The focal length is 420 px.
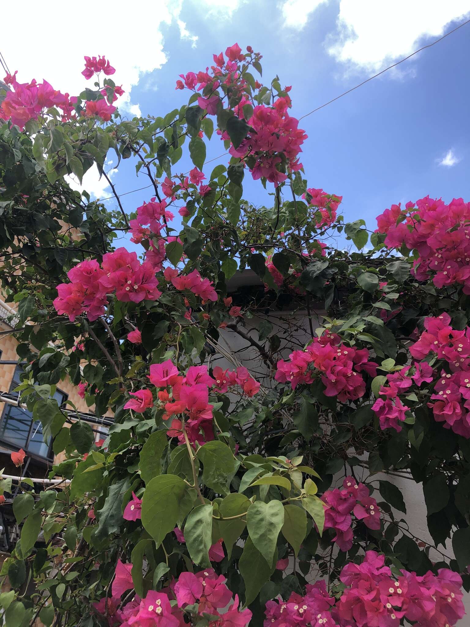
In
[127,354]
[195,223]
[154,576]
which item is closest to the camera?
[154,576]

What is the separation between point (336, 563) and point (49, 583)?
2.87 ft

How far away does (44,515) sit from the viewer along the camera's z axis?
1238mm

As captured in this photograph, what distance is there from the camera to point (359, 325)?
1119 millimetres

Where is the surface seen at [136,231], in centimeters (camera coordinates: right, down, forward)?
(-33, -28, 142)

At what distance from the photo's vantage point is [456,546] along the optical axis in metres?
0.93

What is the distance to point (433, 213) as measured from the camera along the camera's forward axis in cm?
120

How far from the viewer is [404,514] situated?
150 cm

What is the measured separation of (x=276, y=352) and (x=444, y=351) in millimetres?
971

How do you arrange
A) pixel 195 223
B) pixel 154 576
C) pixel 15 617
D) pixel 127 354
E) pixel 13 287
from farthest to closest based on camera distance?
pixel 13 287 > pixel 127 354 > pixel 195 223 > pixel 15 617 > pixel 154 576

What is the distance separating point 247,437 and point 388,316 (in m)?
0.61

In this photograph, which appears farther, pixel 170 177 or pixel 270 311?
pixel 270 311

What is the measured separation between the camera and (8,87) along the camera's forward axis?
176 centimetres

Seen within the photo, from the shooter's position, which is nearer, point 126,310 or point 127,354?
point 126,310

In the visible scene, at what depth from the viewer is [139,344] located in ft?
4.98

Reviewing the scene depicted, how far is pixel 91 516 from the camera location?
1363 mm

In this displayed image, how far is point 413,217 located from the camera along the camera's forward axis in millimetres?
1282

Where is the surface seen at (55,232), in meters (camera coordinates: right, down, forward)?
(-0.74, -0.34, 1.74)

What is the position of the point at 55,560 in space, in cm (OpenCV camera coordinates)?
(-78, 108, 184)

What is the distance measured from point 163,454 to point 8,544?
19.1 ft

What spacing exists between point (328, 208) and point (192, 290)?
772 millimetres

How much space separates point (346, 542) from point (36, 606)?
1.02m

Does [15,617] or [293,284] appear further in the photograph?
[293,284]
